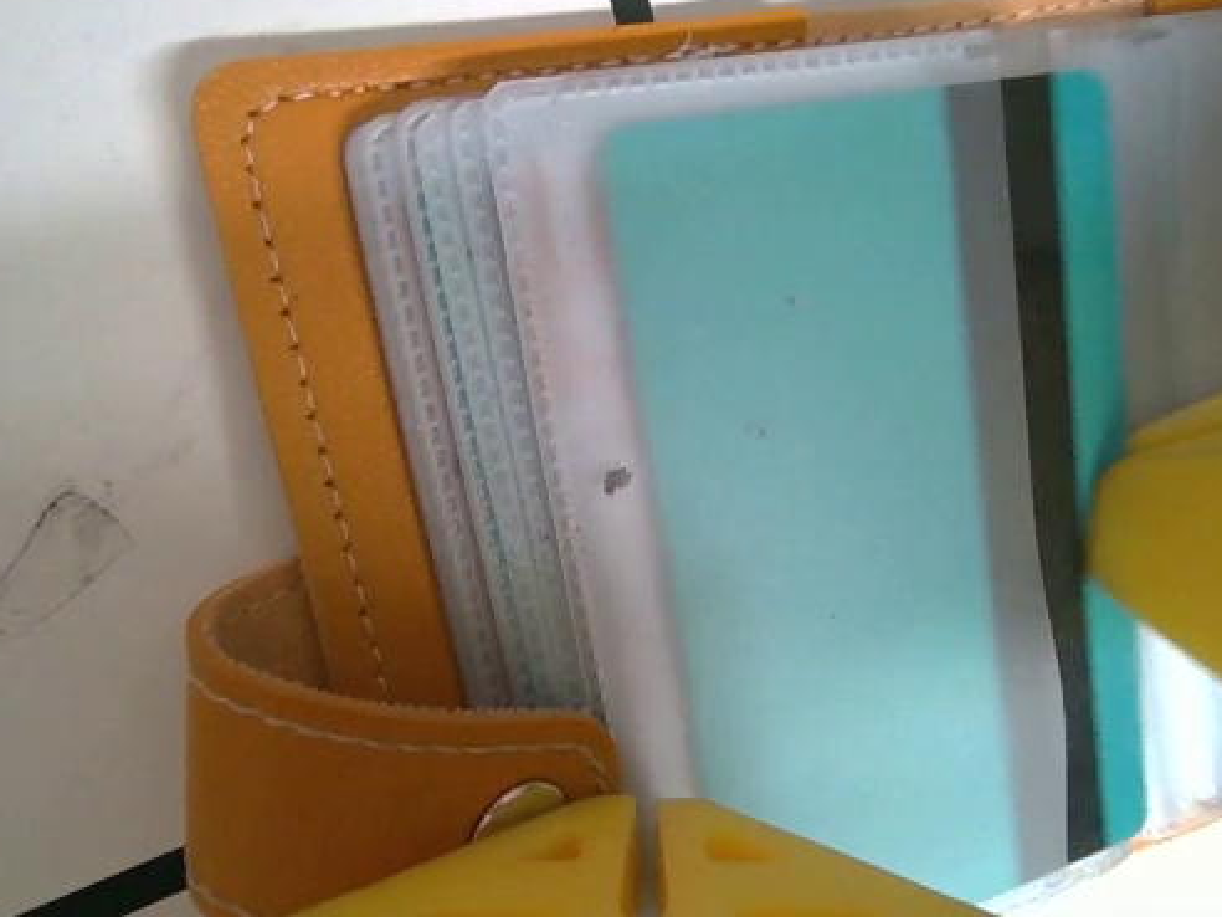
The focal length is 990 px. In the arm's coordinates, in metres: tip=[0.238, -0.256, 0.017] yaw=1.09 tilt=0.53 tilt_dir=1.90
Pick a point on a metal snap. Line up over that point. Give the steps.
Metal snap: pixel (520, 808)
Spot straight below the gripper: (610, 805)
Offset right in the picture ~ -0.014 m
Offset up in the picture ~ 0.008 m
Picture right, in the arm's axes = (cos(yaw), sin(yaw)) = (cos(1.09), sin(1.09)) = (0.462, 0.887)
Picture up, in the arm's axes = (-sin(yaw), cos(yaw)) = (-0.887, 0.462)
Move = offset right * picture right + offset up * picture up = -0.014 * (0.462, 0.887) + 0.008 * (-0.887, 0.462) = (-0.014, -0.009) m
Target = tip + move = (0.238, -0.256) + (-0.014, -0.009) = (0.224, -0.265) m
Length of the move = sqrt((-0.014)**2 + (-0.009)**2) = 0.017 m
Lined up already (within 0.02 m)? 0.017 < 0.02, so yes
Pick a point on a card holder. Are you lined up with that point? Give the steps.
Card holder: pixel (301, 381)
Spot straight below the gripper: (610, 805)
Offset right in the picture ~ -0.030 m
Offset up in the picture ~ 0.044 m
Picture right, in the arm's axes = (cos(yaw), sin(yaw)) = (cos(1.09), sin(1.09)) = (0.462, 0.887)
Picture up, in the arm's axes = (-sin(yaw), cos(yaw)) = (-0.887, 0.462)
Move = offset right * picture right + offset up * picture up = -0.030 * (0.462, 0.887) + 0.044 * (-0.887, 0.462) = (-0.053, -0.006) m
Target = tip + move = (0.238, -0.256) + (-0.053, -0.006) = (0.185, -0.262) m
Length of the move = sqrt((-0.053)**2 + (-0.006)**2) = 0.053 m
Lined up (within 0.02 m)? 0.053 >= 0.02, so no
